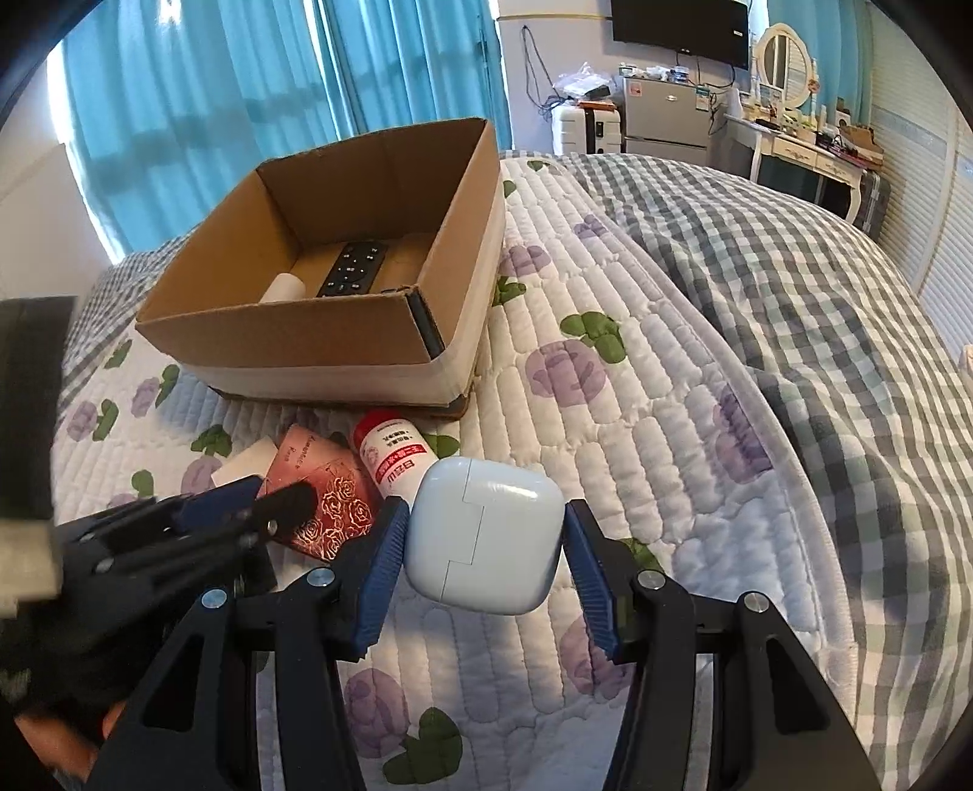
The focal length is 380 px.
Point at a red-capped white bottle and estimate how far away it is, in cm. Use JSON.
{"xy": [396, 457], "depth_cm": 17.9}
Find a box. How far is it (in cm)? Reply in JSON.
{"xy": [420, 188], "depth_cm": 26.3}
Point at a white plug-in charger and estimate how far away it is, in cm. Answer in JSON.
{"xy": [484, 522], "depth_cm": 10.5}
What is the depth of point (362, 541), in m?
0.088
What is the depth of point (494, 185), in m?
0.218
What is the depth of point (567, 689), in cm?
12.2
